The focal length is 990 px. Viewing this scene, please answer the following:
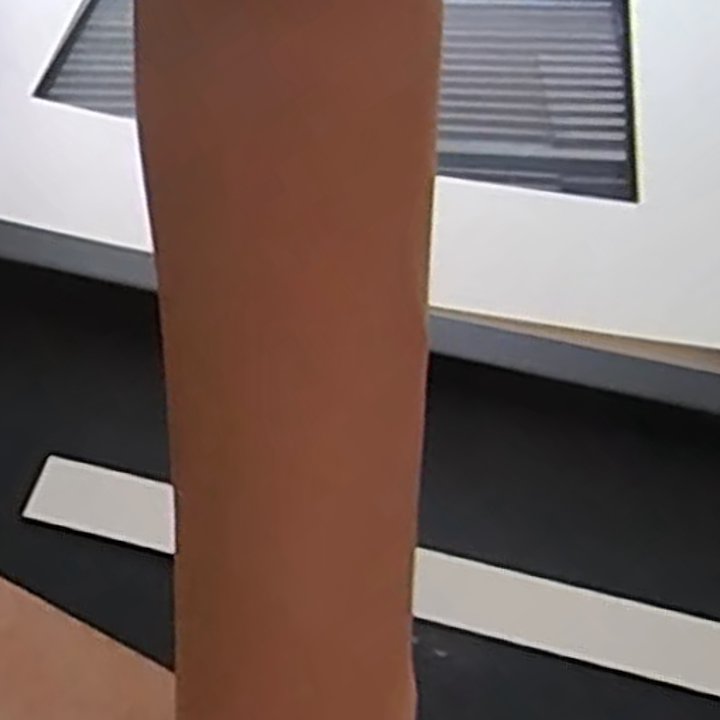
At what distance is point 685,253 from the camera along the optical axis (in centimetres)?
44.0

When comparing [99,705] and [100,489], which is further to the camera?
[100,489]

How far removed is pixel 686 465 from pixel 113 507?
213mm

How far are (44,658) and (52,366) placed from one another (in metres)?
0.12

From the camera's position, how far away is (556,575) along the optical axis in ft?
1.17

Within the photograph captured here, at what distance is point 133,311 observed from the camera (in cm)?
38.7

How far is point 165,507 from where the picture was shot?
1.154ft

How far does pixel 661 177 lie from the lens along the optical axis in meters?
0.46

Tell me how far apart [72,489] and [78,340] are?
6.3 centimetres

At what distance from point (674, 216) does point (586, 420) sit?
0.12m

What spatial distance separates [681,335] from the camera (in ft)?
1.35

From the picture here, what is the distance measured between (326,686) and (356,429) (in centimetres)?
5.3

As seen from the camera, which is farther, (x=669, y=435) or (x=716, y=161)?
(x=716, y=161)

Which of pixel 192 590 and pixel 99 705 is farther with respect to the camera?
pixel 99 705

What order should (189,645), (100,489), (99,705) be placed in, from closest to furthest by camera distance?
1. (189,645)
2. (99,705)
3. (100,489)

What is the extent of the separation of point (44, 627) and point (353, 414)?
0.17 meters

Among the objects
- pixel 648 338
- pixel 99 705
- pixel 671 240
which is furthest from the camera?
pixel 671 240

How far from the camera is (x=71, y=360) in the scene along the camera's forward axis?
38.2 centimetres

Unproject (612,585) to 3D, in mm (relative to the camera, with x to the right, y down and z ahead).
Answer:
(88, 79, 358)

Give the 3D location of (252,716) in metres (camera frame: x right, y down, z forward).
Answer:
(-0.023, 0.075, 0.211)

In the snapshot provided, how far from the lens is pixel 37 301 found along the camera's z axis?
391 millimetres

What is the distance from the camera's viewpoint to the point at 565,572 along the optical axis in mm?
358

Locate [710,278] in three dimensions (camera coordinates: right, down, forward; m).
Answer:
(0.149, -0.035, 0.429)
